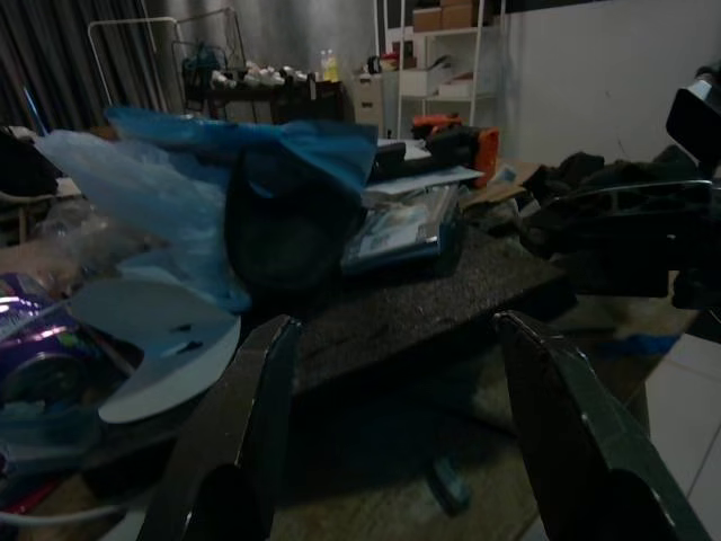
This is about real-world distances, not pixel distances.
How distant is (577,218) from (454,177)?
20.9 cm

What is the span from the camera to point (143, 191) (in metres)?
0.318

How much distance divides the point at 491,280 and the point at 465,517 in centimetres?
11.7

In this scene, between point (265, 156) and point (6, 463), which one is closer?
point (6, 463)

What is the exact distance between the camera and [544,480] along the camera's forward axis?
0.083 meters

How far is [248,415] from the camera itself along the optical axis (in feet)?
0.237

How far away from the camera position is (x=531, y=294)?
0.755 feet

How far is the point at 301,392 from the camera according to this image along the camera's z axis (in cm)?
22.4

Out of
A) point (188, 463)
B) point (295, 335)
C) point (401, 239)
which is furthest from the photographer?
point (401, 239)

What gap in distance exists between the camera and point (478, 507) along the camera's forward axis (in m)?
0.212

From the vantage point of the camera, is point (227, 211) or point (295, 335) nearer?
point (295, 335)

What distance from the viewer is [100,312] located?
0.278 metres

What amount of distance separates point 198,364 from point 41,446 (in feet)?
0.299

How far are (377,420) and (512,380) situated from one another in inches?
7.45

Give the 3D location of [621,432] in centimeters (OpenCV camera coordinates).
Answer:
(3.8, 2.5, 6.9)

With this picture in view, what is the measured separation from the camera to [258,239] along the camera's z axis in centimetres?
33.6

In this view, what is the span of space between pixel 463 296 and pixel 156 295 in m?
0.183

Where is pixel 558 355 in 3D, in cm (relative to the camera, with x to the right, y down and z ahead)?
(3.5, 1.6, 8.3)

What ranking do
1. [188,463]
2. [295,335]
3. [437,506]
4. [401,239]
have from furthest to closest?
[401,239]
[437,506]
[295,335]
[188,463]

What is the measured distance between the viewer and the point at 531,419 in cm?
8.9

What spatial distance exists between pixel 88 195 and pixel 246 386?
31.1 centimetres

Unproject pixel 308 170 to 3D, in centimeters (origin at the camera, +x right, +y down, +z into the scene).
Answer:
(-4.5, -7.5, 36.1)

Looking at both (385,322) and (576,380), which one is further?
(385,322)
